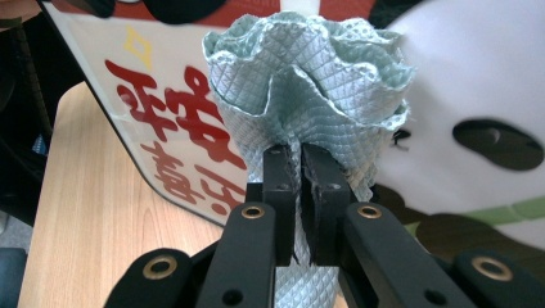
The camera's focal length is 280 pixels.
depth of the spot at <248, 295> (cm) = 4.8
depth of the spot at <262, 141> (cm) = 10.0
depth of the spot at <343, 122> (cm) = 8.3
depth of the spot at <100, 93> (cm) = 17.8
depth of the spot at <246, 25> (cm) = 8.3
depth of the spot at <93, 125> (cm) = 34.3
